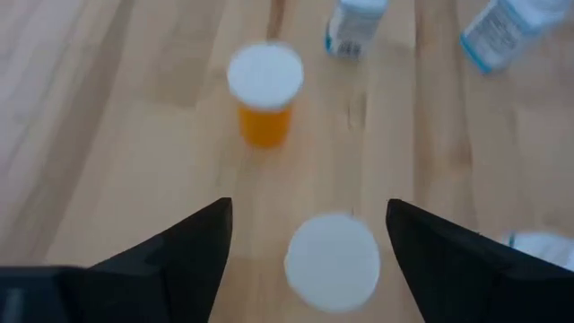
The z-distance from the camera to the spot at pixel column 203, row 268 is 76 mm.
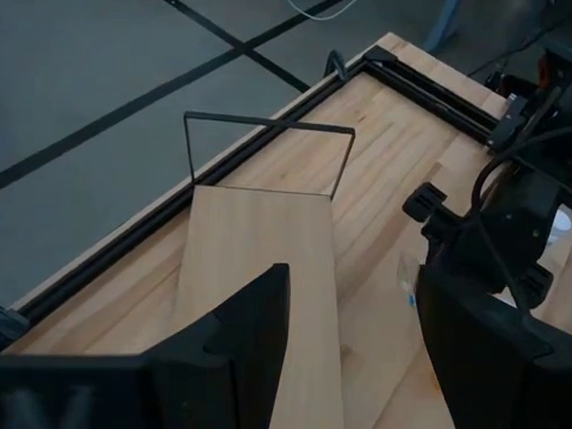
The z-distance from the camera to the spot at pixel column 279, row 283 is 91 mm.
